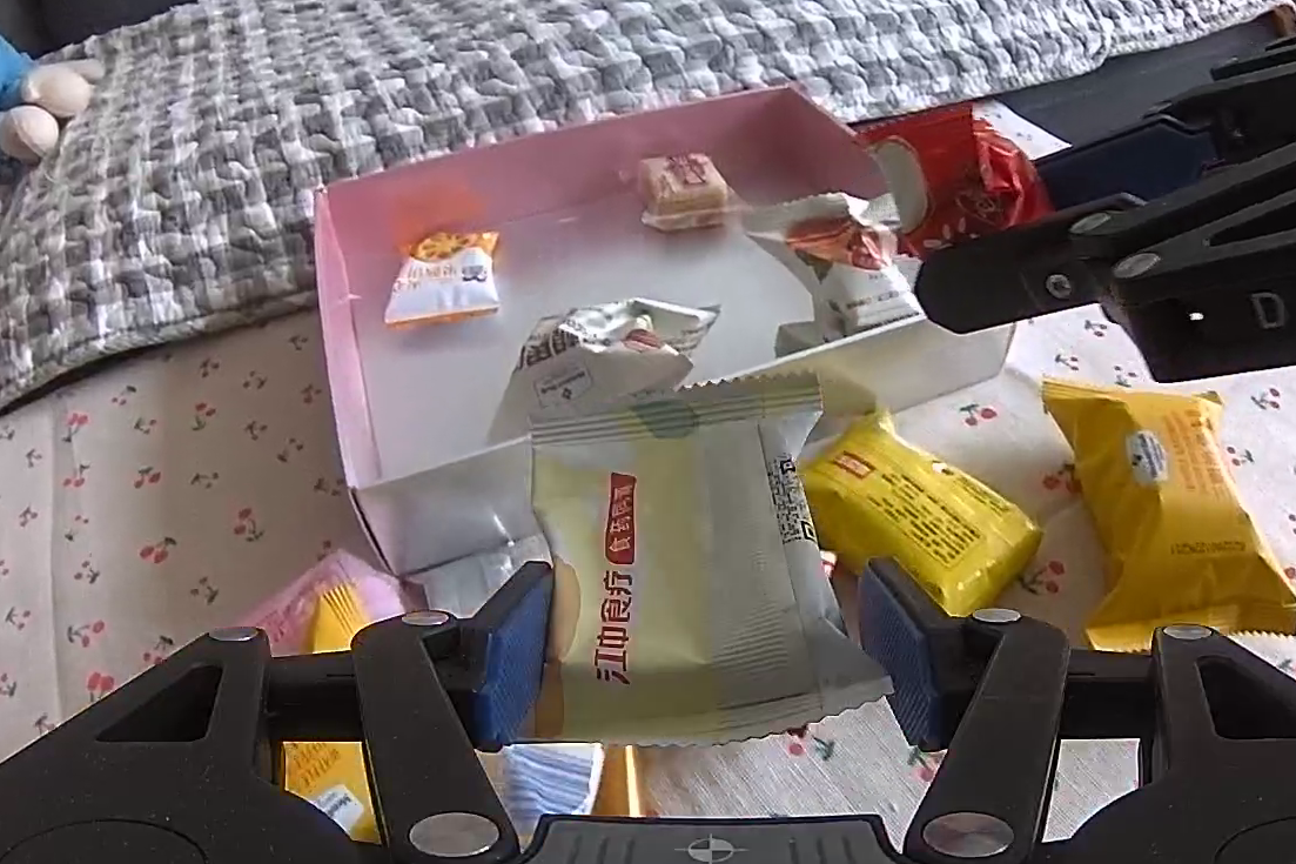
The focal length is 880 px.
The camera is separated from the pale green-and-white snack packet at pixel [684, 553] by 14.0 cm.
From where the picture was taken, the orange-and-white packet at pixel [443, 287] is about 37.0 cm away.
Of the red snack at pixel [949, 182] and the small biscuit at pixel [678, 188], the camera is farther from the small biscuit.
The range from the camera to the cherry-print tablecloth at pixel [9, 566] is 27.9 cm.
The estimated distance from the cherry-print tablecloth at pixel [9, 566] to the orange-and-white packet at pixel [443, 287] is 23.7 cm.
